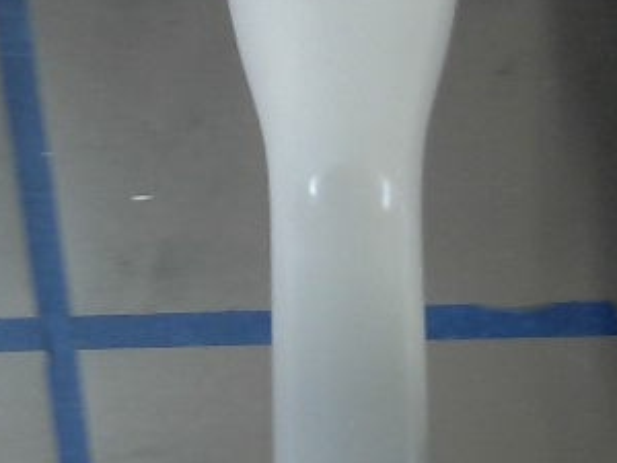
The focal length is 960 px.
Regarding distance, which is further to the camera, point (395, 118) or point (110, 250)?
point (110, 250)

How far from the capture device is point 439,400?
26.1 centimetres

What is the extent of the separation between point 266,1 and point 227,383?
146 millimetres

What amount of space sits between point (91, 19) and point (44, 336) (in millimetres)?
88

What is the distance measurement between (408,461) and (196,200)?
127 millimetres

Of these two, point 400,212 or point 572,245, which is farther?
point 572,245

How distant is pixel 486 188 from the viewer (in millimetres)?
246

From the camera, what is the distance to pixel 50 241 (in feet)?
0.837

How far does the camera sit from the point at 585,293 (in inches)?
9.91

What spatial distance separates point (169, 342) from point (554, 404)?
0.347ft

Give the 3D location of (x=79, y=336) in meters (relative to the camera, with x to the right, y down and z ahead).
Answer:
(-0.063, 0.029, 0.262)

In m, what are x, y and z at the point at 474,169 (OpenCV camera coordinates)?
(0.042, -0.016, 0.245)

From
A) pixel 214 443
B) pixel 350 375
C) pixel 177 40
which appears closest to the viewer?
pixel 350 375

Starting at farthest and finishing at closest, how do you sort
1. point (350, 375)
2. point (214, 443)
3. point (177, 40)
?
1. point (214, 443)
2. point (177, 40)
3. point (350, 375)

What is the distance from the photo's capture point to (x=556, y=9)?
233 millimetres

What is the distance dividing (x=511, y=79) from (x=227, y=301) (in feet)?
0.306

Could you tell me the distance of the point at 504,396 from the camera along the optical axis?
26.0 centimetres

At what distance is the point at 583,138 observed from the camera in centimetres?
24.1

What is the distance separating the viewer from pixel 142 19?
0.239m

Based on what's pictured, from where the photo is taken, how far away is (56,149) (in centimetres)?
24.8

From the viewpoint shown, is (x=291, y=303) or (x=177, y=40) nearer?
(x=291, y=303)

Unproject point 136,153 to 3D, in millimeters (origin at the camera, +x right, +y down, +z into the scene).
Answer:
(-45, -20, 248)

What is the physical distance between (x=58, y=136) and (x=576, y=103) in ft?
0.433
